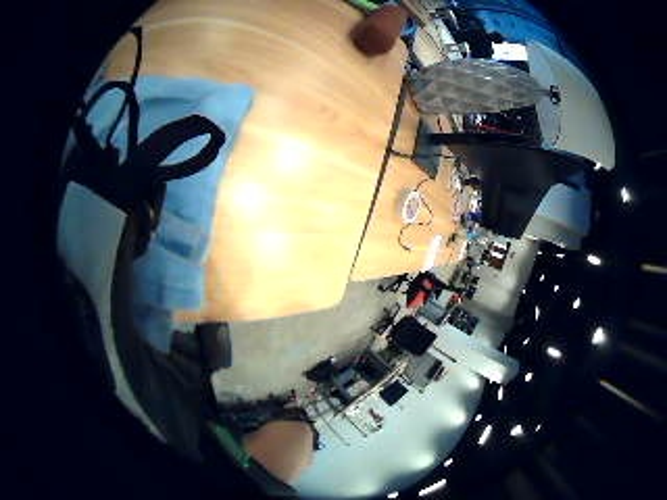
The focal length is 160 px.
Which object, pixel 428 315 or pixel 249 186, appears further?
pixel 428 315

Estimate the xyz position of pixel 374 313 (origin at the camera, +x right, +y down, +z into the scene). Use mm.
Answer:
(555, 1281, 2191)

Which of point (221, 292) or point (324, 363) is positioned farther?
point (324, 363)

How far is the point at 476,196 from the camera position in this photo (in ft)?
3.924

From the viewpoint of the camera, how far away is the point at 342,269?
0.348 m

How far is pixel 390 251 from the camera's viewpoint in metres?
0.530

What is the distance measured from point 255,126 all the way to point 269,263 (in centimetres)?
20.7

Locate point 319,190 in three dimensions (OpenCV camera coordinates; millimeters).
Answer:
(-28, -62, 262)

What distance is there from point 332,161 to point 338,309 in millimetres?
1780

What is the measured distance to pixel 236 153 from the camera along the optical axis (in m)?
0.175

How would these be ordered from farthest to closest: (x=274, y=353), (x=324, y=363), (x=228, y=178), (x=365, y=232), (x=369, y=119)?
(x=324, y=363) > (x=274, y=353) > (x=365, y=232) > (x=369, y=119) > (x=228, y=178)

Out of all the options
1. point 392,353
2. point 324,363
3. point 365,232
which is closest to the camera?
point 365,232

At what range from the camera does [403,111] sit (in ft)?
1.231

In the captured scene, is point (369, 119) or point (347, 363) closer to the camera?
point (369, 119)

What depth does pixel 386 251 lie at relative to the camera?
514 millimetres

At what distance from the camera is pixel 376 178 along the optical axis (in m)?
0.325

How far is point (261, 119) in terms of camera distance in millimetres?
177

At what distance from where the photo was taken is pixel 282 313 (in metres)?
0.292

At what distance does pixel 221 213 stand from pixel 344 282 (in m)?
0.291

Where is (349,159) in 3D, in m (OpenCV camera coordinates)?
(0.022, -0.123, 0.276)

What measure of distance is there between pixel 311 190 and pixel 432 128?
0.545 m

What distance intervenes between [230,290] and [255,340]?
1492 millimetres

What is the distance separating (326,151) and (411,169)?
355mm
